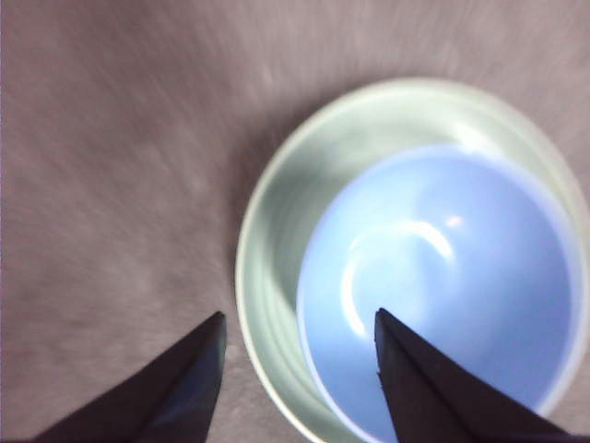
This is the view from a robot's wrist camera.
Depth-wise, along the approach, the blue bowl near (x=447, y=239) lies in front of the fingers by 12.2cm.
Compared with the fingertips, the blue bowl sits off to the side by 8.4cm right.
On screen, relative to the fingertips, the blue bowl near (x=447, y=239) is higher.
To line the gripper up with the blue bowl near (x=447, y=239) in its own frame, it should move 8.4cm right and 2.5cm down.
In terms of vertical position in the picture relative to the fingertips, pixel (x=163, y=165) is further up.
